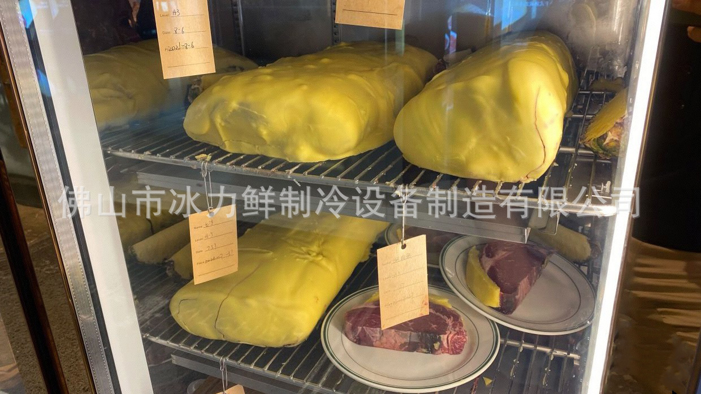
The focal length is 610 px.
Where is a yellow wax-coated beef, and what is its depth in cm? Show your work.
Location: (312, 102)
Opposite edges: (186, 130), (430, 75)
Apparent span = √((430 - 186)² + (130 - 75)²) = 250 px
Actual span ≈ 34.9 cm
Distance from the camera = focal length · actual span / apparent span = 610 · 34.9 / 250 = 85.2 cm
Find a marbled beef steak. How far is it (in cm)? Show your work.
Location: (409, 332)
Opposite edges: (345, 326), (467, 336)
Apparent span = √((467 - 345)² + (336 - 326)²) = 122 px
Actual span ≈ 18.3 cm
Distance from the camera = focal length · actual span / apparent span = 610 · 18.3 / 122 = 91.5 cm
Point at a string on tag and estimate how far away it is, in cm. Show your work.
Location: (403, 210)
Opposite edges: (403, 184), (403, 248)
Apparent span = 248 - 184 = 64 px
Actual span ≈ 8.0 cm
Distance from the camera = focal length · actual span / apparent span = 610 · 8.0 / 64 = 76.2 cm
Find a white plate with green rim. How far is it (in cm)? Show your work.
Location: (411, 362)
Opposite edges: (324, 349), (495, 354)
Apparent span = √((495 - 324)² + (354 - 349)²) = 171 px
Actual span ≈ 25.1 cm
Distance from the camera = focal length · actual span / apparent span = 610 · 25.1 / 171 = 89.5 cm
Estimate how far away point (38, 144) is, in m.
0.796
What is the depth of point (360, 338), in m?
0.926
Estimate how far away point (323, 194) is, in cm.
87.1
